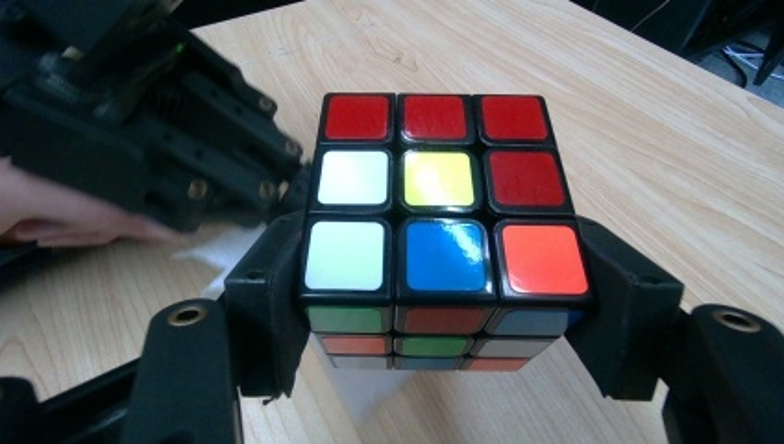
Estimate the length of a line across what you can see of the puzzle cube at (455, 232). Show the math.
Physical span ≈ 4.9 cm
Opposite edges: (304, 230), (580, 234)
Span in the image = sqrt((580 - 304)^2 + (234 - 230)^2) = 276 px
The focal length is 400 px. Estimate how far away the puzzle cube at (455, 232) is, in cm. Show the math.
Distance = focal length * physical span / span in the image = 400 * 4.9 / 276 = 7.1 cm
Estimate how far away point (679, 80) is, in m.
0.31
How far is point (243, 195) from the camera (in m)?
0.13
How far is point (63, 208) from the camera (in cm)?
12.6
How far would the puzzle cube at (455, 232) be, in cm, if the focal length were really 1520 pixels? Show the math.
Distance = focal length * physical span / span in the image = 1520 * 4.9 / 276 = 27.0 cm
